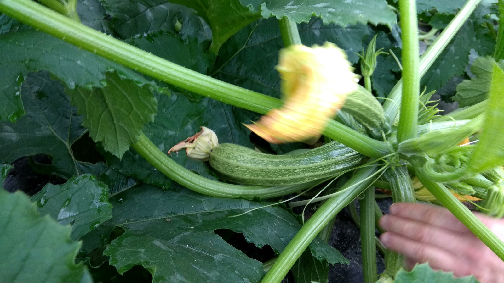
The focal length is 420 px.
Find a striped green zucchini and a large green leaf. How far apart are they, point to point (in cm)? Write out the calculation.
Striped green zucchini: pixel (282, 164), depth: about 49.4 cm
Large green leaf: pixel (193, 237), depth: about 40.4 cm
Gap across the image: about 11.4 cm
Depth gap = 49.4 - 40.4 = 9.0 cm
Total distance = sqrt(gap across the image^2 + depth gap^2) = sqrt(11.4^2 + 9.0^2) = 14.5 cm
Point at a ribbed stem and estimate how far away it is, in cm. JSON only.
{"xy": [317, 224], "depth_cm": 43.5}
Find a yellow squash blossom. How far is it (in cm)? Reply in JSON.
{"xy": [307, 92], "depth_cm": 31.2}
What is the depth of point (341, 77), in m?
0.32
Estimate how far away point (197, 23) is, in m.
0.57
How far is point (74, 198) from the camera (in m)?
0.38
